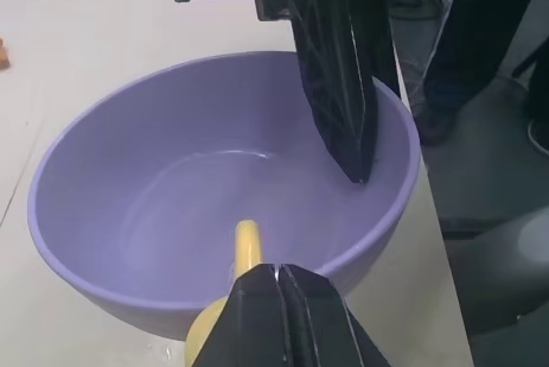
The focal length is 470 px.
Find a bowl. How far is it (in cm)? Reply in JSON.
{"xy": [208, 145], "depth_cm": 23.3}
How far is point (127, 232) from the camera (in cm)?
21.2
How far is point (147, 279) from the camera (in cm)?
19.5
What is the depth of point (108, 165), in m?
0.21
